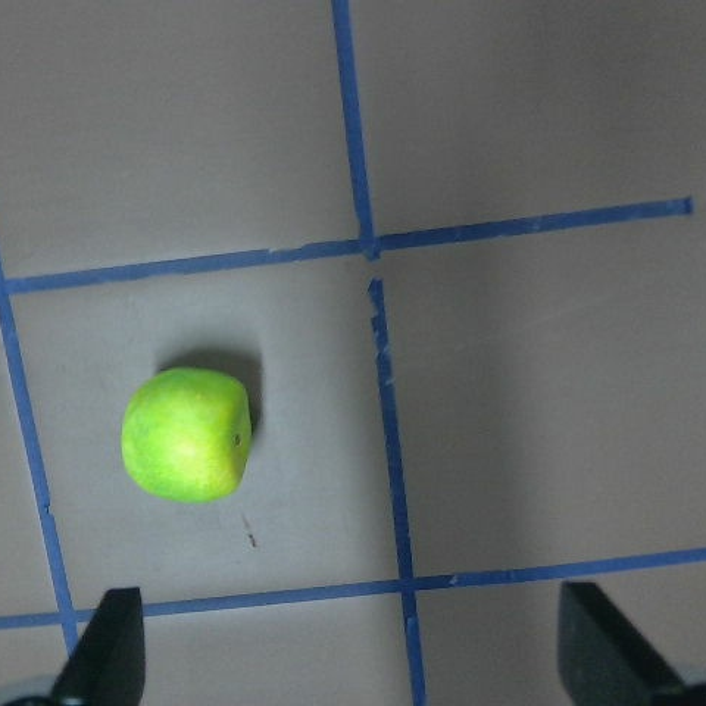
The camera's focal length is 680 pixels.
Sighting down the gripper, is the apple @ (187, 419) within 3 cm of that line? True or false?

False.

What's the z-distance of the apple @ (187, 419) from the camera?

38.2 cm.

